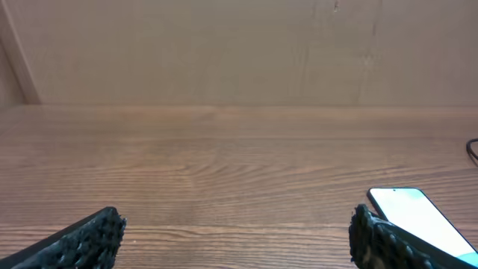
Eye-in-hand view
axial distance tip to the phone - 17.7 centimetres
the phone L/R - right
